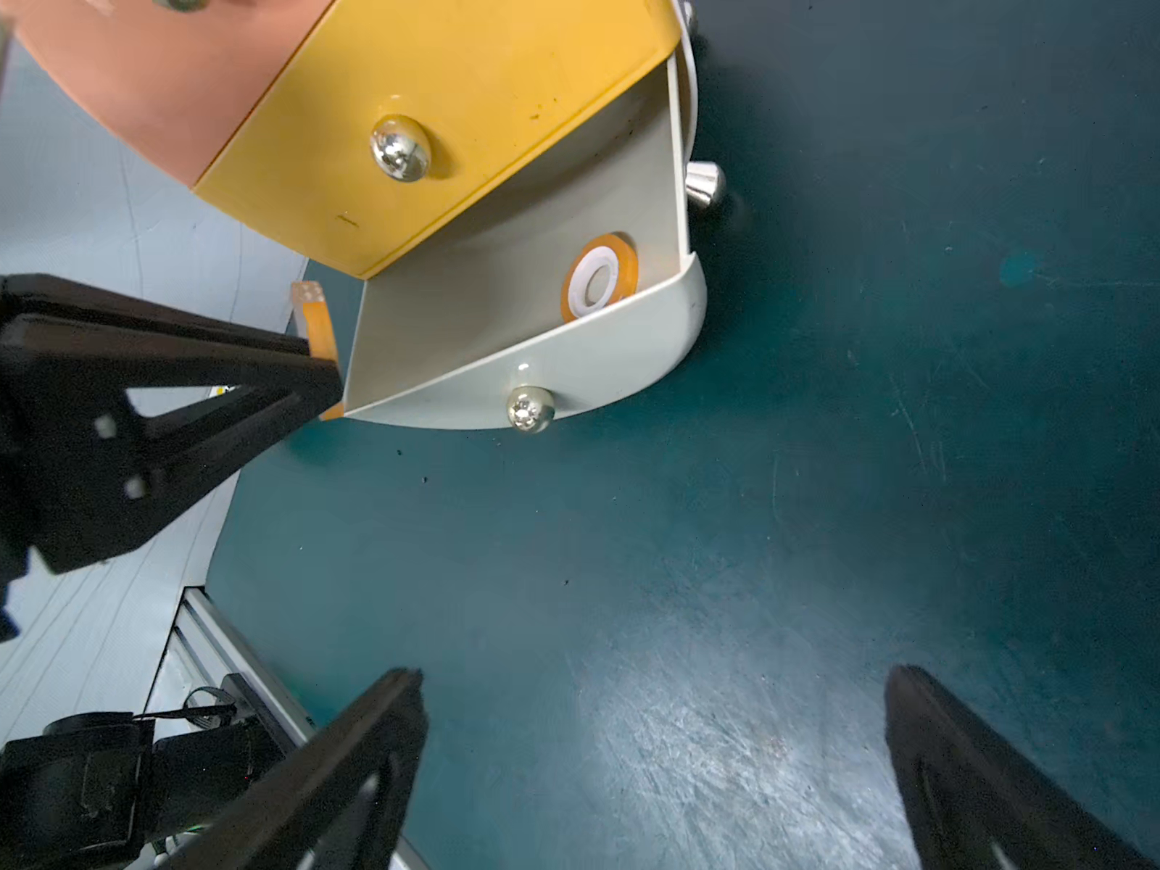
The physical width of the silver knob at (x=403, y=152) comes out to 0.023 m.
